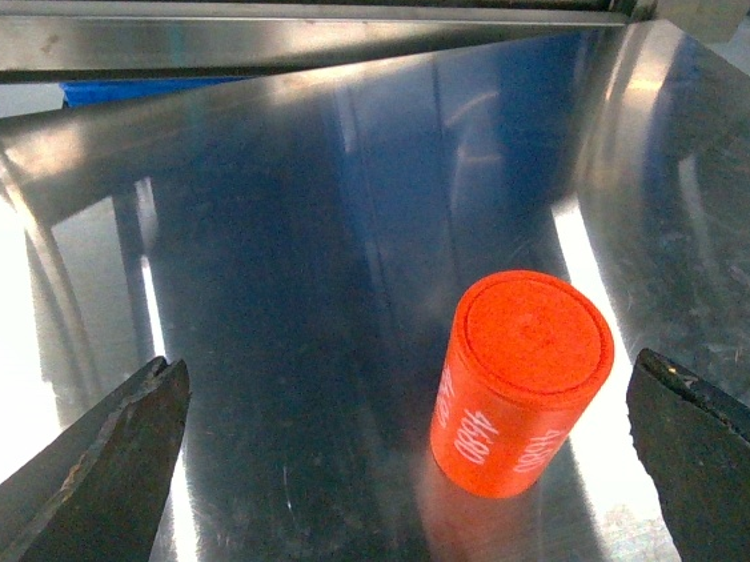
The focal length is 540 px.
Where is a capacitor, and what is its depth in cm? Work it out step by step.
Position in the image: (521, 384)
Edges: (448, 342), (573, 425)
Size in pixels = sqrt((573 - 448)^2 + (425 - 342)^2) = 150 px
Real size: about 4.2 cm
Depth = focal length * real size / size in pixels = 540 * 4.2 / 150 = 15.1 cm
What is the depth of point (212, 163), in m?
0.367
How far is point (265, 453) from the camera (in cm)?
21.9
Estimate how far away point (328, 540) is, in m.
0.196
